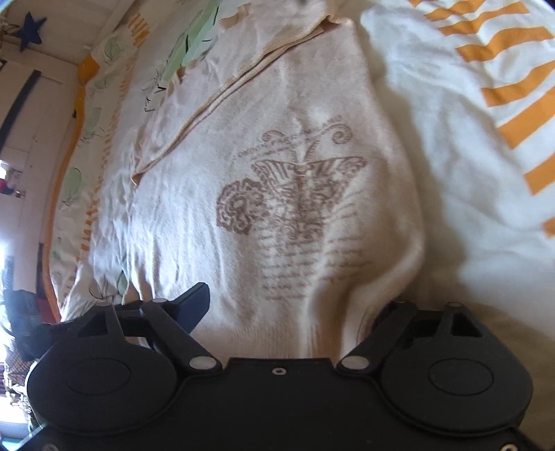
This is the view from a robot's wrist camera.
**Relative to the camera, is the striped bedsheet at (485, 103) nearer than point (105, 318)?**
Nope

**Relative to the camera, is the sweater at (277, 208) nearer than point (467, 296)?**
Nope

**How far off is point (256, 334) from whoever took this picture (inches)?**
6.6 in

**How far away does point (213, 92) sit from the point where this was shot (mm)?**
260 mm

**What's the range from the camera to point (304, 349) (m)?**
0.141 m

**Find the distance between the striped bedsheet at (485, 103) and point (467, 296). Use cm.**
10.9 cm

